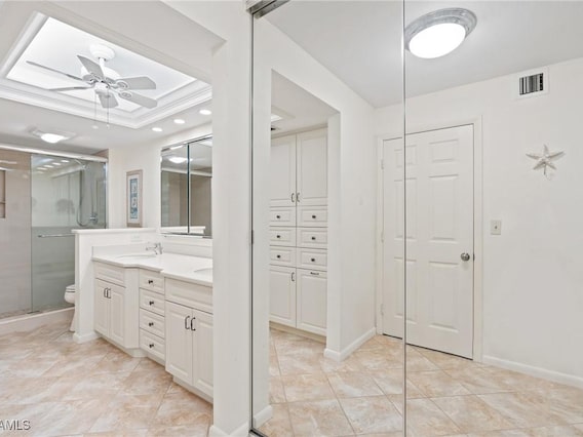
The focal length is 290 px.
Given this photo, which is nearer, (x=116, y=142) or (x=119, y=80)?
(x=119, y=80)

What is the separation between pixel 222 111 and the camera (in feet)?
4.87

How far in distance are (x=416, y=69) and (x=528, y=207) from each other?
919mm

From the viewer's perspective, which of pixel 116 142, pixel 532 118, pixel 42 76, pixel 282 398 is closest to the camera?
pixel 532 118

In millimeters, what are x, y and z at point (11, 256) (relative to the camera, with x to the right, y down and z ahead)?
(-3438, 473, 3464)

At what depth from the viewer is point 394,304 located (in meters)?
1.62

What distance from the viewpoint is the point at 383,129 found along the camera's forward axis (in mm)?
1599

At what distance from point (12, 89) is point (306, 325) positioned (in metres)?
3.13

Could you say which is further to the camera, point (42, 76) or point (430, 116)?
point (42, 76)

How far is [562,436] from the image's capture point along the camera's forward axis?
130 cm

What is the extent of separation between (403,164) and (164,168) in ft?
9.29

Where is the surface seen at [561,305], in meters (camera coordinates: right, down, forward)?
(1.32, 0.43, 1.42)

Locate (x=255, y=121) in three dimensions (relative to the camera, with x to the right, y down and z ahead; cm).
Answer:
(-21, -55, 162)

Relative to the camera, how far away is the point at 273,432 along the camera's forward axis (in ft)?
5.15

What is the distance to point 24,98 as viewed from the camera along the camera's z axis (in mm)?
2525

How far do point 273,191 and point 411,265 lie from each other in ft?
3.00

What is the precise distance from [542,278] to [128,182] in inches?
170

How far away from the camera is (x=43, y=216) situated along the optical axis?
3661 mm

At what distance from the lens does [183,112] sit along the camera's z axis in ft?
8.95

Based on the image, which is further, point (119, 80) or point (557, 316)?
point (119, 80)

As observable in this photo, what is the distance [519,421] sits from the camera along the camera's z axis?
137 centimetres

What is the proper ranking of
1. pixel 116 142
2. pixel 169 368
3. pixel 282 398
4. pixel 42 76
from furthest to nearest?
1. pixel 116 142
2. pixel 42 76
3. pixel 169 368
4. pixel 282 398

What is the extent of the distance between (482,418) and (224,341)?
1328 mm
